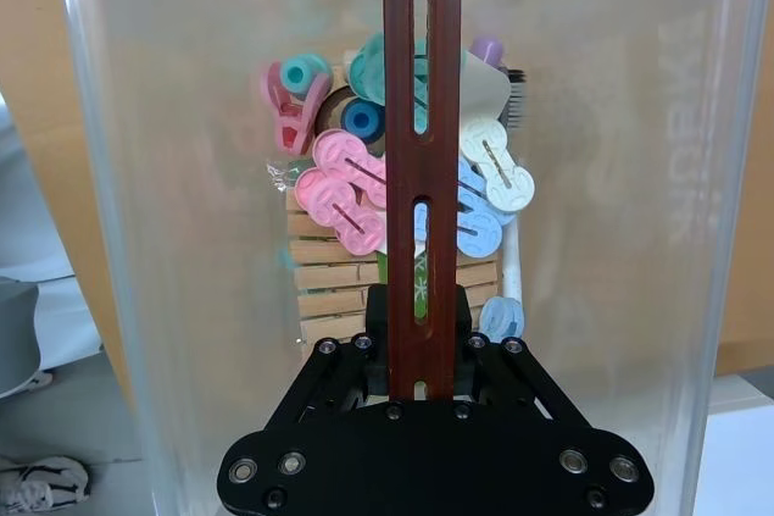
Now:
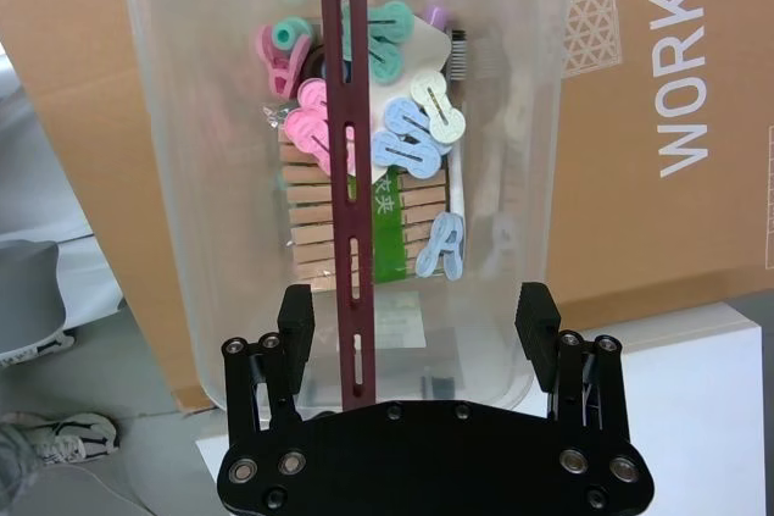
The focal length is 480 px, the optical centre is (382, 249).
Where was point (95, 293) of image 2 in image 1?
[75, 334]
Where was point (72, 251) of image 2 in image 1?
[54, 292]
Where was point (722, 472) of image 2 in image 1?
out of view
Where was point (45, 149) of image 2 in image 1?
[34, 185]
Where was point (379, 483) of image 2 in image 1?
on the gripper
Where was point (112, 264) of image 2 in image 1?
[93, 310]
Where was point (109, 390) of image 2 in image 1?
[83, 433]
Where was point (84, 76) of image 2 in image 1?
[78, 116]
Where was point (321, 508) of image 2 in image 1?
on the gripper
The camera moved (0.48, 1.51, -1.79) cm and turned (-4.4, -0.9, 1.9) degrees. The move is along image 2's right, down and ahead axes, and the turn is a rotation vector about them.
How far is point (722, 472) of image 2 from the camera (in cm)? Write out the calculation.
In image 1: out of view, so can't triangulate
Depth by eye ≈ 44.1 cm
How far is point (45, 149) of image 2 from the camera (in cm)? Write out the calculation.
In image 1: (34, 185)
Lens distortion: small
Without the rotation = (34, 185) rotated by (4.4, 0.9, -1.9) degrees = (39, 160)
Shift in y = 160 − 149 = 11 px
Pixels from centre = 160 − 249 = -89 px
Depth = (focal length × move down − pixels from centre × move ahead) / shift = (480 × 1.51 − (-89) × (-1.79)) / 11 = (724.8 − 159.31) / 11 = 565.49 / 11 = 51.4 cm
